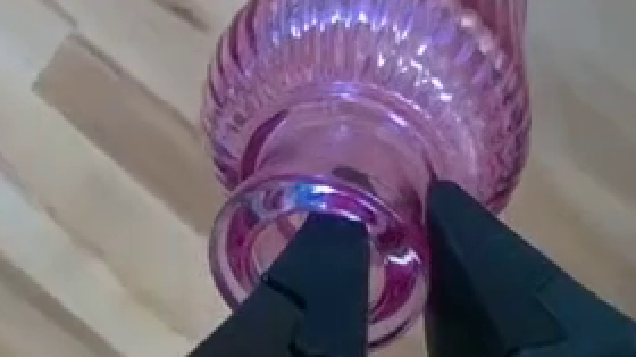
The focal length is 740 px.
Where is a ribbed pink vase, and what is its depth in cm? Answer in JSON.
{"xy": [366, 71], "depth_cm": 12.0}
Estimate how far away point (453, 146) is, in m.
0.12
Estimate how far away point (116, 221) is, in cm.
35.6
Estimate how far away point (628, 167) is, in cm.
29.7
